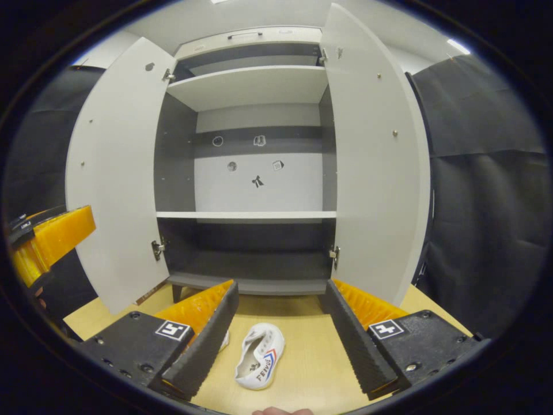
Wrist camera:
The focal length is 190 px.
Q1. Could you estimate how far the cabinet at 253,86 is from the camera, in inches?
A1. 18.7

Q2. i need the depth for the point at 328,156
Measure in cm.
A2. 51.9

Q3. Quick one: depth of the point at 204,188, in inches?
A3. 26.6

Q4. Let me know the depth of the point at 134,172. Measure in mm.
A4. 331

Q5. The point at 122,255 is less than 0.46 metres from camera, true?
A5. Yes.

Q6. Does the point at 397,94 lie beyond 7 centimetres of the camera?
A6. Yes.

